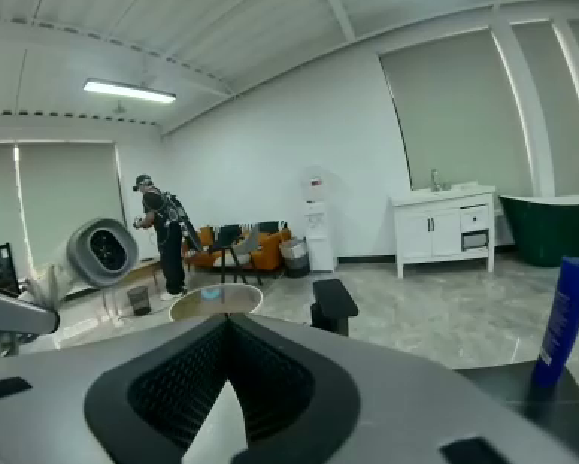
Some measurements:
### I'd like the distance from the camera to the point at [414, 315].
1.60 meters

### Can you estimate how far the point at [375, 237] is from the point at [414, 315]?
1.19 meters

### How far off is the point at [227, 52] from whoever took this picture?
2.01 meters

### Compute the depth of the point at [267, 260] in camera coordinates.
2.60 meters

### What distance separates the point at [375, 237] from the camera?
2.67 meters

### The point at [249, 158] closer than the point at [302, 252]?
no

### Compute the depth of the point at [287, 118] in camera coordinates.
2.72 meters

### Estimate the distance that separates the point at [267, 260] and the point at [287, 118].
1.80 meters

